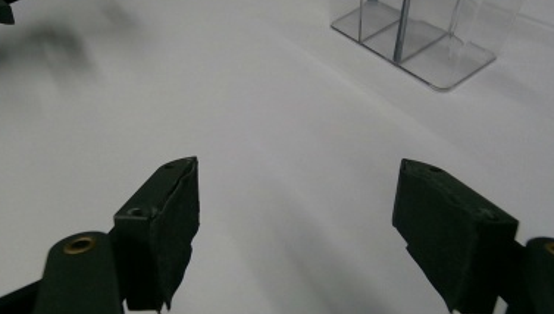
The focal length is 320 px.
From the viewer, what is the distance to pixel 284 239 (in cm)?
17.9

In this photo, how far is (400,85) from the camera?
0.23m

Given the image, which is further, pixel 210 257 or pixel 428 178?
pixel 210 257

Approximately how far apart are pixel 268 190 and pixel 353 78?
113mm

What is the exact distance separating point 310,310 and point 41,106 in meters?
0.30

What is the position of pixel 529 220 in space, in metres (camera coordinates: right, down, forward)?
(0.128, 0.033, 0.166)

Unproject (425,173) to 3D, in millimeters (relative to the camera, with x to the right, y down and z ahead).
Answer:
(40, 5, 88)

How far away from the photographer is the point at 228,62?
11.16 inches

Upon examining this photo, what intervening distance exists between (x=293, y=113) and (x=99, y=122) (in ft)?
0.55

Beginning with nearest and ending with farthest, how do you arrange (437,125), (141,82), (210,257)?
(210,257) → (437,125) → (141,82)

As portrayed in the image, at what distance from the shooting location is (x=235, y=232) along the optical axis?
18.6 centimetres

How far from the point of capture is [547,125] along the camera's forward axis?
0.648ft

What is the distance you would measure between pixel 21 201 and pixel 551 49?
402 millimetres

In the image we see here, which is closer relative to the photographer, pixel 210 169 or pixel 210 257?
pixel 210 257

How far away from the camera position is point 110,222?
0.669ft

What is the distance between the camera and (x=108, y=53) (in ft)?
1.07

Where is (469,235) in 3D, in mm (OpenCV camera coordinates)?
(41, 17, 69)

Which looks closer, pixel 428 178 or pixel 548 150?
pixel 428 178

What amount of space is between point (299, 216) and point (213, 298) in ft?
0.21

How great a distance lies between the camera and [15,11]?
1.429 feet

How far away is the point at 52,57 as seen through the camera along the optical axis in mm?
341

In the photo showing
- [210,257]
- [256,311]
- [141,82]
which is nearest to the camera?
[256,311]

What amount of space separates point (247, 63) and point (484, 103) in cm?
18.0
